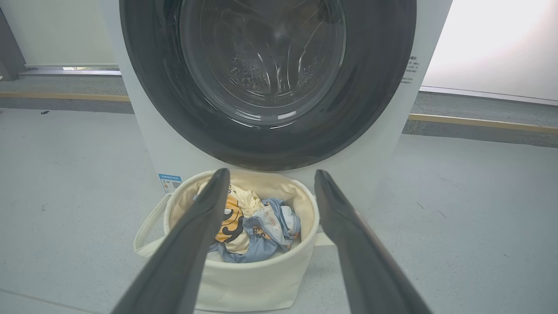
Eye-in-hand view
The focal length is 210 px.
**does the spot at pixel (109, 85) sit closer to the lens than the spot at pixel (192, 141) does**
Nope.

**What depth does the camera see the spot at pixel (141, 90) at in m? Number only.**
0.466

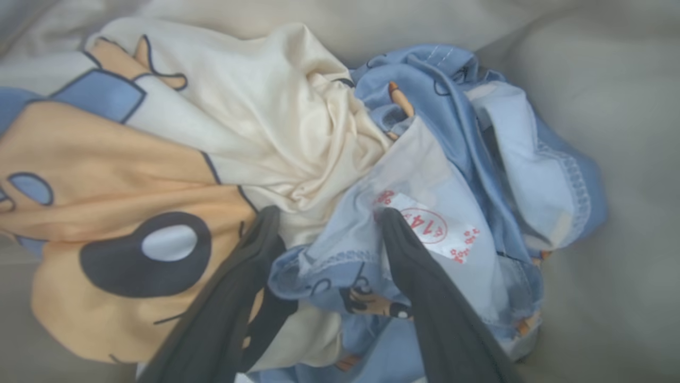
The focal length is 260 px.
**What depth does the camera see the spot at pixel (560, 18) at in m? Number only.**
0.128

